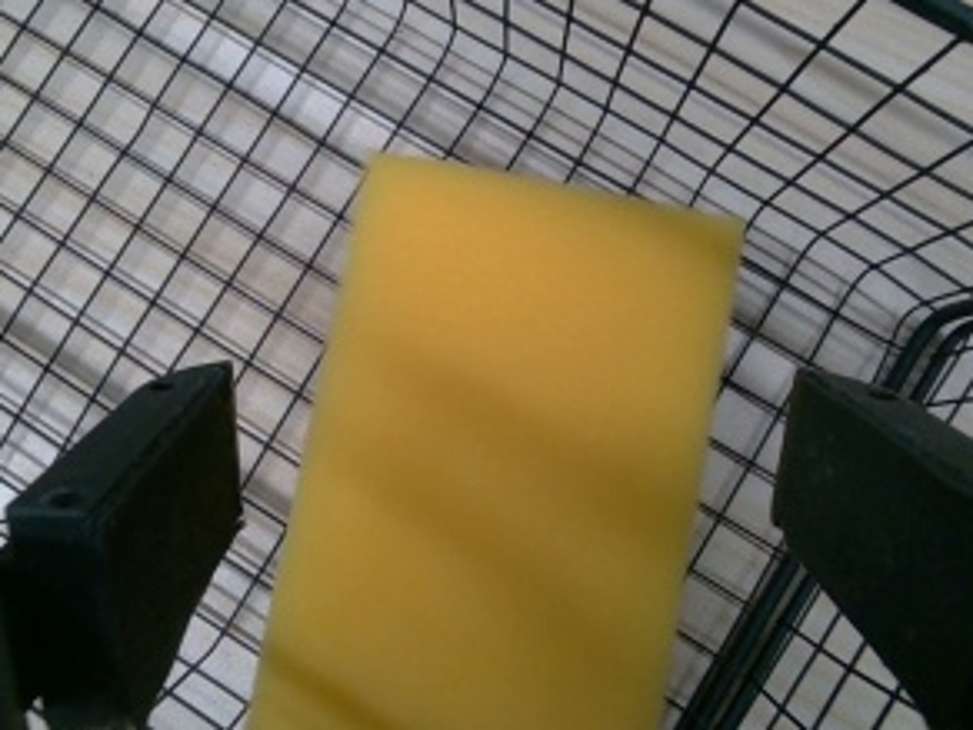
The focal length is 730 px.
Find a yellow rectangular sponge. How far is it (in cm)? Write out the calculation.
Pixel: (478, 588)
Edge pixels: (308, 446), (687, 520)
Size in pixels = sqrt((687 - 308)^2 + (520 - 446)^2) = 386 px
True size ≈ 6.5 cm
Distance from the camera = focal length * true size / size in pixels = 730 * 6.5 / 386 = 12.3 cm
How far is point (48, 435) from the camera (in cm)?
16.8
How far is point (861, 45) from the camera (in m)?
0.162
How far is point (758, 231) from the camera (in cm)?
15.9
